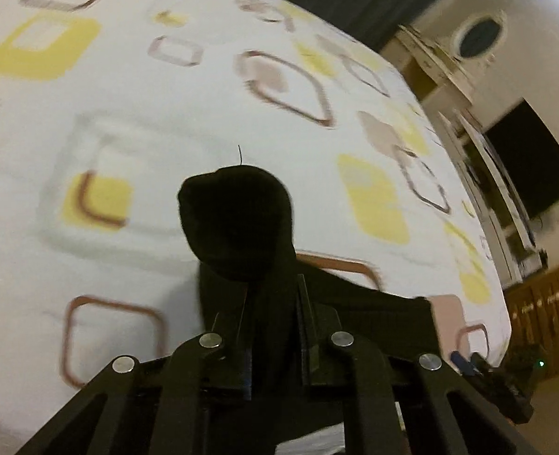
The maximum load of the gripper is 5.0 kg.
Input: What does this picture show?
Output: A black gripper is over a piece of black cloth on a pale surface patterned with rounded rectangles.
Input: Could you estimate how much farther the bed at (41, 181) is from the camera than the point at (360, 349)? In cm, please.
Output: 17.7 cm
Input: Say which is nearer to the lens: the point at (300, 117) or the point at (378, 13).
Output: the point at (300, 117)
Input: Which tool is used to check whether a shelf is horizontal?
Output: A spirit level
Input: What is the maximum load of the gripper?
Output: The gripper's maximum load is 5.0 kg.
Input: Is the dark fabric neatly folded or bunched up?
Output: Bunched up
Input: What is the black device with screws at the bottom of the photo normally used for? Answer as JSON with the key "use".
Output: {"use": "gripping and picking up objects"}
